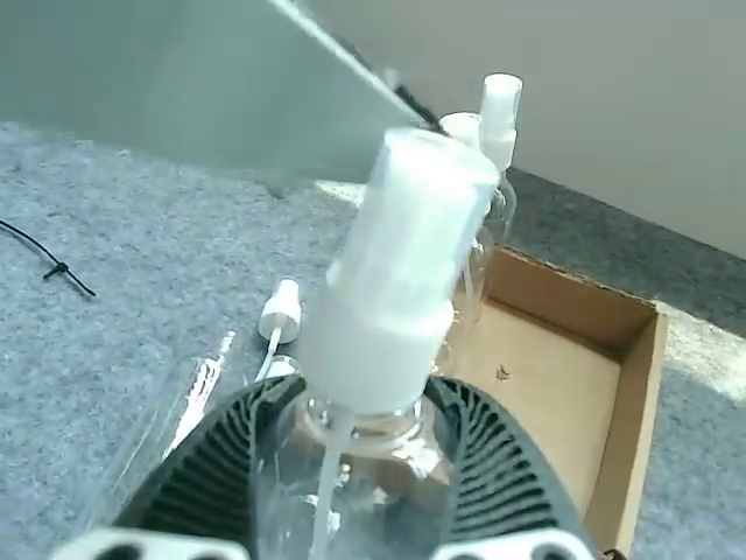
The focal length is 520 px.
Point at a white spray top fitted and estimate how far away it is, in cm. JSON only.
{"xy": [381, 314], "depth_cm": 9.1}
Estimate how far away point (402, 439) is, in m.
0.102
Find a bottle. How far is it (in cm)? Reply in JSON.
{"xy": [356, 454], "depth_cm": 10.2}
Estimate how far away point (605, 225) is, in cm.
43.0
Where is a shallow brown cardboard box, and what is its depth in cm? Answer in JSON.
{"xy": [576, 344], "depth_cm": 32.5}
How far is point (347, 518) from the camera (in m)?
0.102
